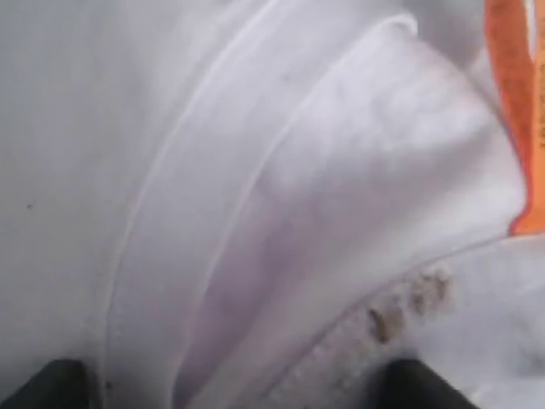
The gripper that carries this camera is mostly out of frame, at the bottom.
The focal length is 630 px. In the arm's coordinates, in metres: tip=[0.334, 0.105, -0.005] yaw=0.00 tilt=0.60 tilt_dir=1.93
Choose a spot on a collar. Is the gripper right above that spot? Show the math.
Collar: pixel (275, 334)
Going straight down, the gripper lands at: (231, 399)
Error right in the picture ≈ 0.010 m
Error up in the picture ≈ 0.012 m
Picture right, in the arm's axes = (cos(yaw), sin(yaw)) = (cos(0.00), sin(0.00)) = (1.000, 0.000)
Picture up, in the arm's axes = (-sin(yaw), cos(yaw)) = (0.000, 1.000)
Move = error right × picture right + error up × picture up = 0.010 × (1.000, 0.000) + 0.012 × (0.000, 1.000) = (0.010, 0.012) m
Goal = tip + move = (0.334, 0.105) + (0.010, 0.012) = (0.344, 0.117) m
Distance to move = √(0.010² + 0.012²) = 0.016 m
Lined up (within 0.02 m)? 0.016 < 0.02, so yes
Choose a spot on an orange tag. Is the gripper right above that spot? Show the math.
Orange tag: pixel (530, 103)
Going straight down, the gripper lands at: (231, 399)
Error right in the picture ≈ 0.055 m
Error up in the picture ≈ 0.053 m
Picture right, in the arm's axes = (cos(yaw), sin(yaw)) = (cos(0.00), sin(0.00)) = (1.000, 0.000)
Picture up, in the arm's axes = (-sin(yaw), cos(yaw)) = (0.000, 1.000)
Move = error right × picture right + error up × picture up = 0.055 × (1.000, 0.000) + 0.053 × (0.000, 1.000) = (0.055, 0.053) m
Goal = tip + move = (0.334, 0.105) + (0.055, 0.053) = (0.389, 0.158) m
Distance to move = √(0.055² + 0.053²) = 0.076 m
Lined up (within 0.02 m)? 0.076 ≥ 0.02, so no
